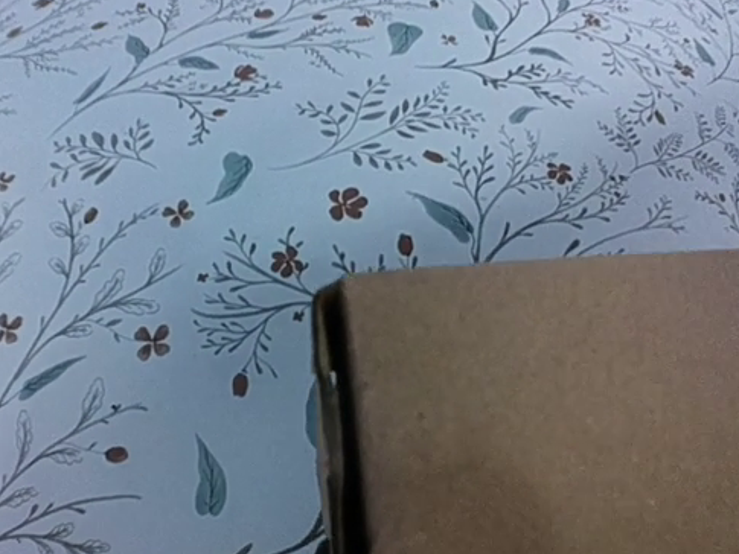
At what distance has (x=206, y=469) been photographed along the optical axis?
155mm

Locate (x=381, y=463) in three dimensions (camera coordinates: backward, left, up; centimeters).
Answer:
(-5.1, -0.1, -1.9)

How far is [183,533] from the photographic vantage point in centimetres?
14.5

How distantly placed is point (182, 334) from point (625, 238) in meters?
0.195

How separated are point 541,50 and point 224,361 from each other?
9.81 inches

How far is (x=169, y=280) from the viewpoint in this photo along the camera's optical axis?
0.604ft

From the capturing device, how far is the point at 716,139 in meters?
0.273

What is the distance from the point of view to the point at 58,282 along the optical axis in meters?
0.178

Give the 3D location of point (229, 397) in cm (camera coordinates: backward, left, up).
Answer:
(-16.7, 4.7, -4.1)

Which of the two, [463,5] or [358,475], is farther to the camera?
[463,5]

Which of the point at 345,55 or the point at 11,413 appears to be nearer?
the point at 11,413

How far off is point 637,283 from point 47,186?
22.4cm

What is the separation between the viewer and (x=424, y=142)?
23.1 cm

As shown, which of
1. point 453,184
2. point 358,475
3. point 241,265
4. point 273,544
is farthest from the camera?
point 453,184

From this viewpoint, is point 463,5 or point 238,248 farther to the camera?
point 463,5

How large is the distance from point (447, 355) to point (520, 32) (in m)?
0.290

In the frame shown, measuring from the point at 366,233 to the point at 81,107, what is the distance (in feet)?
0.510

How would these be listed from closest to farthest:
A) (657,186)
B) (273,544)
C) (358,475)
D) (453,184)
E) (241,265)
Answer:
(358,475), (273,544), (241,265), (453,184), (657,186)

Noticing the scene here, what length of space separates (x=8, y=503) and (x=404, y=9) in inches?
12.29

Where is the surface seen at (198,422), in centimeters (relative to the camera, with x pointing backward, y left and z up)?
(-16.2, 5.7, -4.8)

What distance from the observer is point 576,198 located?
22.9 centimetres

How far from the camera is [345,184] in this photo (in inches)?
8.41

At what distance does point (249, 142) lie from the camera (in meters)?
0.219
